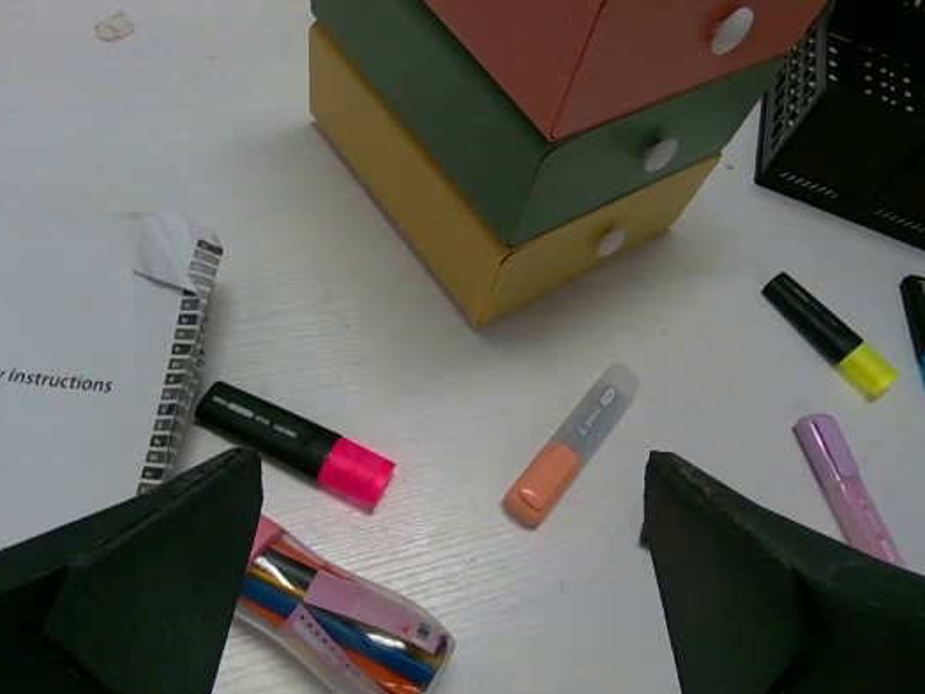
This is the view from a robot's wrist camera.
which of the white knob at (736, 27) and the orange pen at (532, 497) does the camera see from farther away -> orange pen
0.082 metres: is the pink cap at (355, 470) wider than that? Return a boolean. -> false
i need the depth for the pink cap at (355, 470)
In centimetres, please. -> 35.1
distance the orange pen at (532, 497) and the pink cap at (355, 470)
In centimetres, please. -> 9.3
